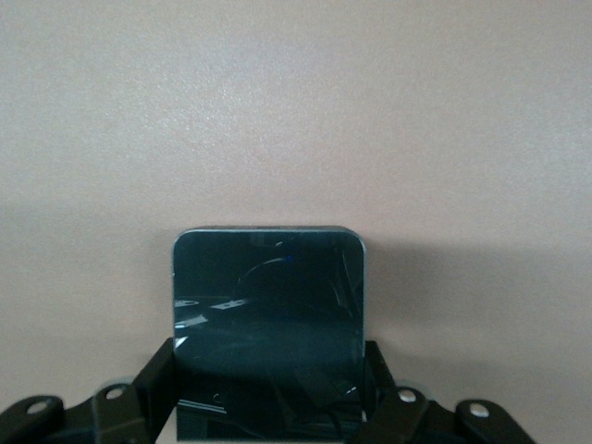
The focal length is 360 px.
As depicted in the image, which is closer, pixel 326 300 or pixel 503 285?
pixel 326 300

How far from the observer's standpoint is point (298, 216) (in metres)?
0.154

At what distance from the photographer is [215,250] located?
0.439 ft

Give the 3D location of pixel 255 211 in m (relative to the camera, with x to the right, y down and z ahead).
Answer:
(-0.018, -0.005, 0.154)

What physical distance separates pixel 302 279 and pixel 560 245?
11.4 cm

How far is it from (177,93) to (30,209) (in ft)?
0.271

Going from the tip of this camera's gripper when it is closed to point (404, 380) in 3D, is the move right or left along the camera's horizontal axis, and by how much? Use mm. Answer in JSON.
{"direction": "right", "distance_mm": 58}

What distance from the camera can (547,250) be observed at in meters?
0.154

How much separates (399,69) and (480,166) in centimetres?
5.3

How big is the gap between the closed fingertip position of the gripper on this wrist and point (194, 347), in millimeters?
43

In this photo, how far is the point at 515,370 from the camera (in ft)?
0.520

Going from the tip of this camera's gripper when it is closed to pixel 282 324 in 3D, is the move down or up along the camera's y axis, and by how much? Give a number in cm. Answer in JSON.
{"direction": "up", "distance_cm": 2.2}

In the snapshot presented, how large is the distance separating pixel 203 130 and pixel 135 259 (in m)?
0.064

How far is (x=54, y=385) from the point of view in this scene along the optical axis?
0.163 meters

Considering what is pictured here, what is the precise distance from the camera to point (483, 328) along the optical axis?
157 millimetres

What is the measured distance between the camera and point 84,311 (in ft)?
0.524

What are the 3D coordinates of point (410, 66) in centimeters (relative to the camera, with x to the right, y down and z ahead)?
(4.7, -6.5, 14.8)

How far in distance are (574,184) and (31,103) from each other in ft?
0.771

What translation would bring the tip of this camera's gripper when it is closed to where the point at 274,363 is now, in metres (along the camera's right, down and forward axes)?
(0.002, -0.007, -0.030)

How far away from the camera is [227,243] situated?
134mm

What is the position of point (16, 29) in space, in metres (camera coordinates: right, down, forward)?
(-0.119, -0.082, 0.150)

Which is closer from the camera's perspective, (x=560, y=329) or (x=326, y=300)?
(x=326, y=300)

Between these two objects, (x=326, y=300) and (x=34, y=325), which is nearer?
(x=326, y=300)

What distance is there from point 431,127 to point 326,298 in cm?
8.4

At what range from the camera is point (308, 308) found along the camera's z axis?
5.27 inches
